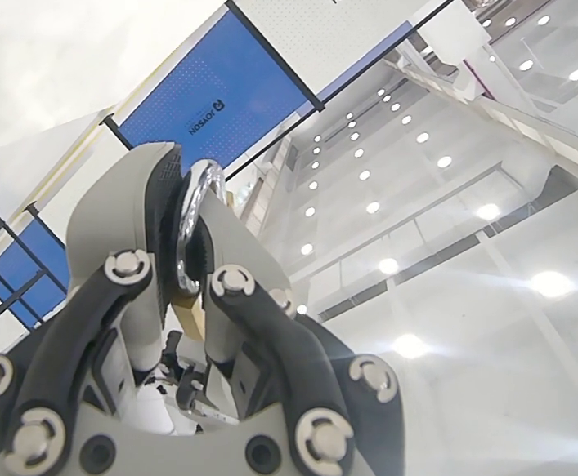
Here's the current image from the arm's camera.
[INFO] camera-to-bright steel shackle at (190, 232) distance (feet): 0.4
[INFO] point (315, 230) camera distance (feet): 23.3
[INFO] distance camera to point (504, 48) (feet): 20.9
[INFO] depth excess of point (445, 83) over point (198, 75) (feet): 11.7
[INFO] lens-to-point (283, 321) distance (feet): 0.3
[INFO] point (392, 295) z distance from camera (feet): 19.2
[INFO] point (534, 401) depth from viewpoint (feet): 15.4
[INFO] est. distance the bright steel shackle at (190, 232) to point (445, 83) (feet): 23.6
